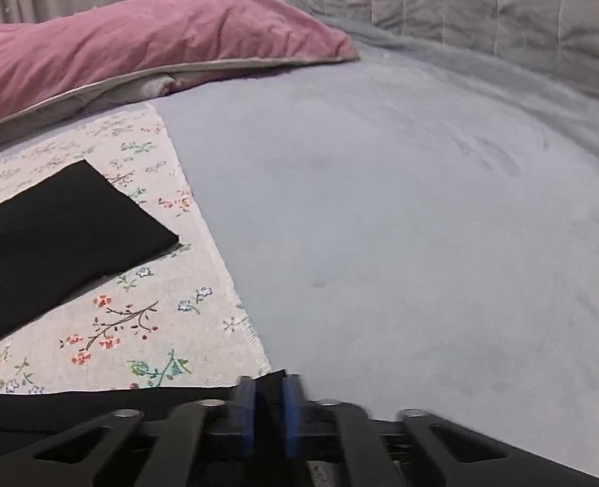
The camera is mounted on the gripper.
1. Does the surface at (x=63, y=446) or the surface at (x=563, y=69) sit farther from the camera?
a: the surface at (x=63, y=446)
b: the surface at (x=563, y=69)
b
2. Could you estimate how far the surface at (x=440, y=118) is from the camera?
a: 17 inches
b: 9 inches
a
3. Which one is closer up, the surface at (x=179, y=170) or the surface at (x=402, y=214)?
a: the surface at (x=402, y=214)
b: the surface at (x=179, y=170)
a
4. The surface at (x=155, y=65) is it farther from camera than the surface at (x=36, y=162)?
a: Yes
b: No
a
